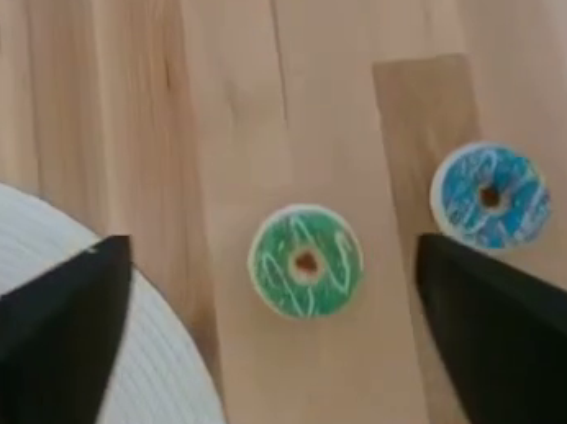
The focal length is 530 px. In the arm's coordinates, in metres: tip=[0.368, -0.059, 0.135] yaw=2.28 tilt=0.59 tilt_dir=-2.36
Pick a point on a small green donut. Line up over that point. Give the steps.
Small green donut: pixel (305, 262)
Spot straight below the gripper: (267, 280)
Gap right in the picture ≈ 0.016 m
Gap up in the picture ≈ 0.008 m
Picture right, in the arm's axes = (cos(yaw), sin(yaw)) = (cos(2.28), sin(2.28)) = (-0.651, 0.759)
Picture up, in the arm's axes = (-sin(yaw), cos(yaw)) = (-0.759, -0.651)
Move = gap right × picture right + gap up × picture up = 0.016 × (-0.651, 0.759) + 0.008 × (-0.759, -0.651) = (-0.016, 0.007) m
New position = tip + move = (0.368, -0.059) + (-0.016, 0.007) = (0.352, -0.052) m
Length of the move = √((-0.016)² + 0.007²) = 0.017 m
Lined up before the move (within 0.02 m)? 0.017 < 0.02, so yes
